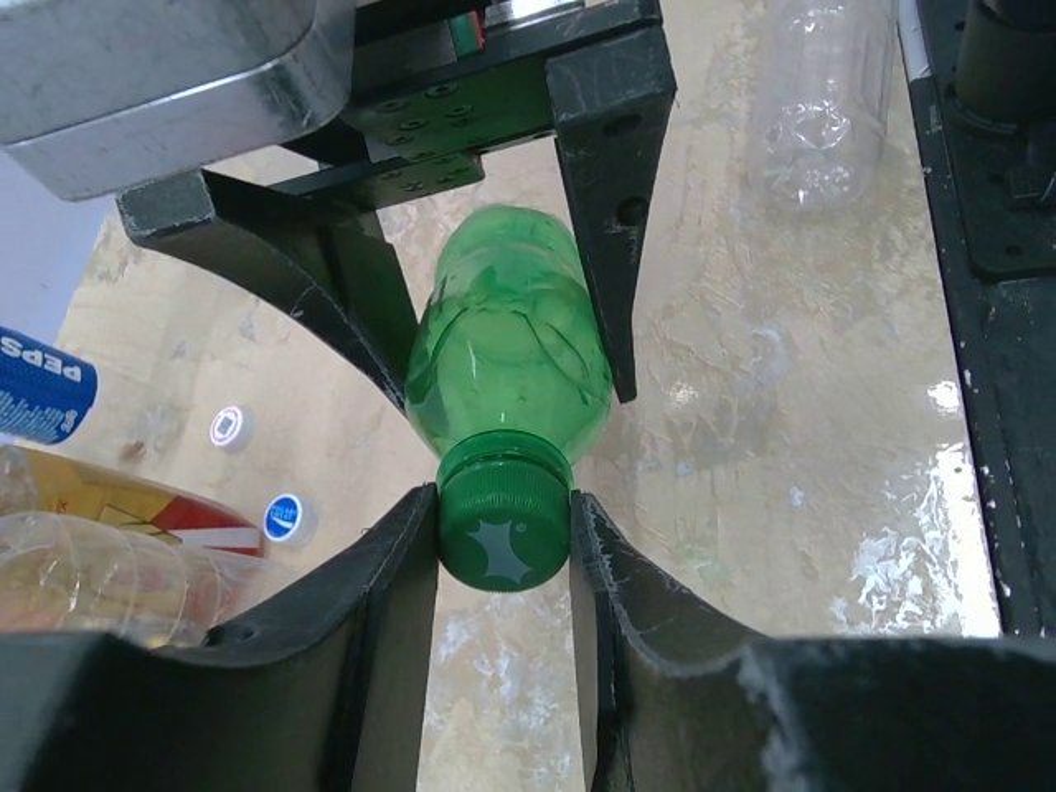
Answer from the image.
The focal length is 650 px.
Is the translucent green plastic bottle seen at (512, 380) or the white cap seen at (291, 520) bigger in real life?
=> The translucent green plastic bottle
The white cap seen at (291, 520) is the goal; which way does the green cap seen at (504, 479) move relative to the camera: farther or closer?
=> Farther
Vertically in the frame, which direction is the white cap seen at (291, 520) from the translucent green plastic bottle seen at (512, 380): down or up?
=> Down
Which horizontal direction in the frame leads the white cap seen at (291, 520) to the translucent green plastic bottle seen at (512, 380)?
=> Right
